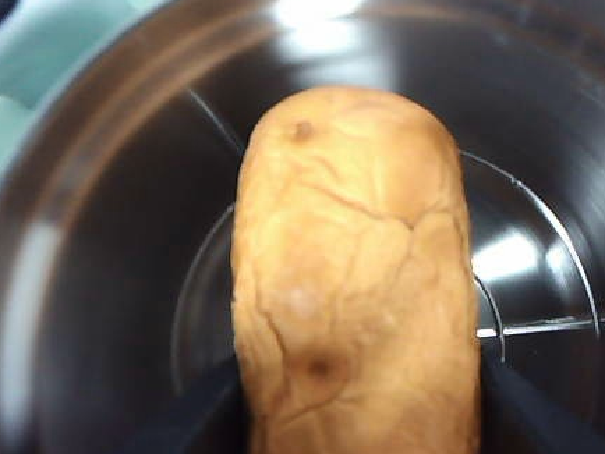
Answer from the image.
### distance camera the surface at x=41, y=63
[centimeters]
Approximately 15.3 cm.

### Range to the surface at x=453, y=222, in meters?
Approximately 0.113 m.

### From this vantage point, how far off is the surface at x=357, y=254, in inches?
Approximately 4.2 in.

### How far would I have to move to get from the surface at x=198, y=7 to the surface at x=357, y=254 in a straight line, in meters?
Approximately 0.056 m.

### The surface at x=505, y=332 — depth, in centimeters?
Approximately 16.5 cm.

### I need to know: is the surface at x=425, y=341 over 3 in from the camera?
Yes.

